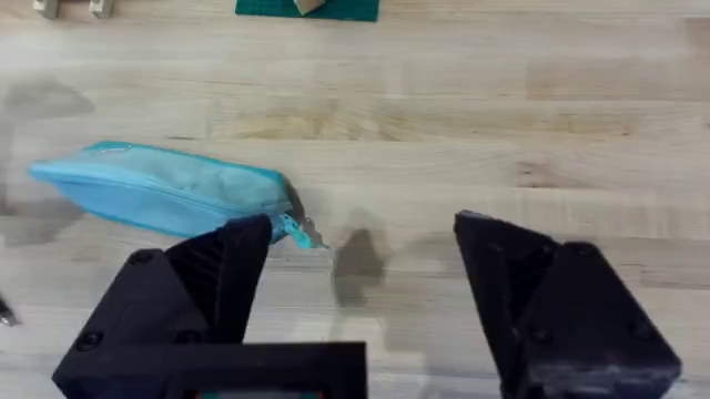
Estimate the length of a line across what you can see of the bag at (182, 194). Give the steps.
True size: about 22.5 cm
Endpoints: (31, 164), (289, 215)
Size in pixels = sqrt((289 - 31)^2 + (215 - 164)^2) = 263 px
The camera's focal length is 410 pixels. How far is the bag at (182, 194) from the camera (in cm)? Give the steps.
Depth = focal length * true size / size in pixels = 410 * 22.5 / 263 = 35.1 cm
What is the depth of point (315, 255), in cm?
40.3
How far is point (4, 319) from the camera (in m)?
0.413
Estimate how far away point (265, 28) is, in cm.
45.1
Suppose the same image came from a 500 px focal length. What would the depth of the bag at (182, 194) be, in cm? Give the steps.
Depth = focal length * true size / size in pixels = 500 * 22.5 / 263 = 42.8 cm
